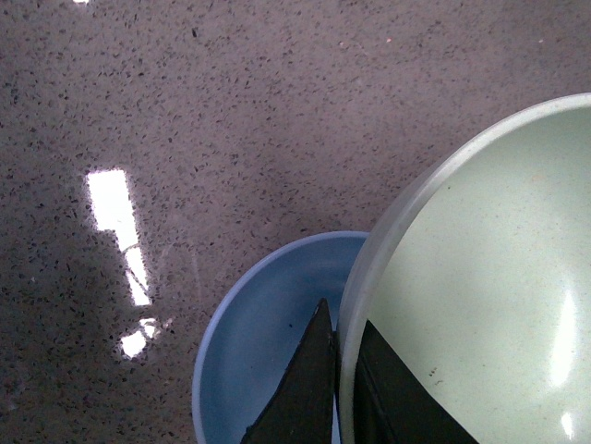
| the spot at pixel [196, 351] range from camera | 19.1 cm |
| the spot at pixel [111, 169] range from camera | 18.9 cm |
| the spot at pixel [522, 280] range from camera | 13.5 cm |
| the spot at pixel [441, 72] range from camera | 24.2 cm |
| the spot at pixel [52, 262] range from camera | 17.9 cm |
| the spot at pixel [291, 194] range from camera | 21.0 cm |
